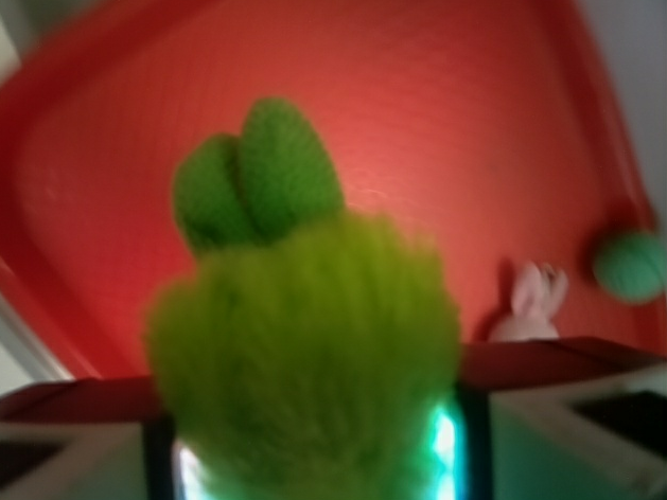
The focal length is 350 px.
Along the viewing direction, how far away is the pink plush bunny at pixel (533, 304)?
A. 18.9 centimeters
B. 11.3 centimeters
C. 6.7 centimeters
A
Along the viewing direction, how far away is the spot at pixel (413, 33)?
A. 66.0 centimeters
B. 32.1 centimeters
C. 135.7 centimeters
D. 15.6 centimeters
D
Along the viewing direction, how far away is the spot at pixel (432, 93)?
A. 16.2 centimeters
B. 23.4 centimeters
A
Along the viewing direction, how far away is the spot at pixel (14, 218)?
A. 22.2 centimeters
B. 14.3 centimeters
B
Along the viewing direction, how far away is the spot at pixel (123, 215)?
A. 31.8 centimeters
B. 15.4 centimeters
B
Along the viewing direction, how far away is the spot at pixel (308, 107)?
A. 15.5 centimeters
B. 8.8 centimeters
A
